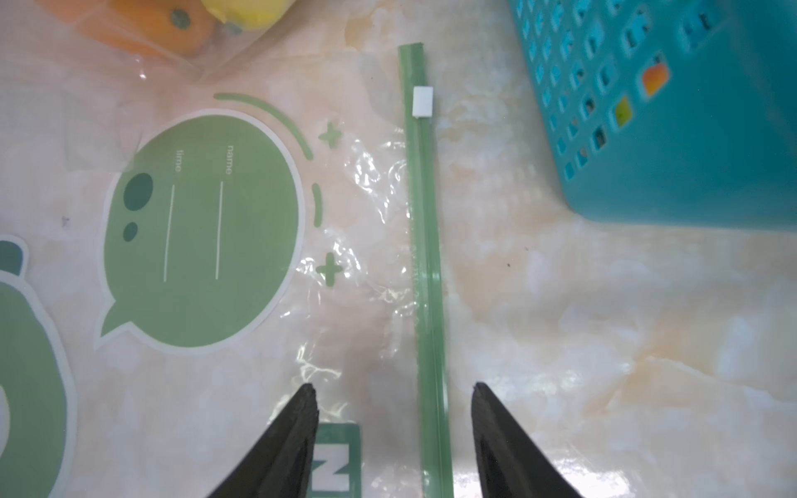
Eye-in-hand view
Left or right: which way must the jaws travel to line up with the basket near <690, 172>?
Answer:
right
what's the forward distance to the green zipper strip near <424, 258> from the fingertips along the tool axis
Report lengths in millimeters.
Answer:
47
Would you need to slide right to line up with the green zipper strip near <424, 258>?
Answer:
Yes.
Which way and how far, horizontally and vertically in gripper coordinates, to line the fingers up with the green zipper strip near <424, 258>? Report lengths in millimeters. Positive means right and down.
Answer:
[13, -25]
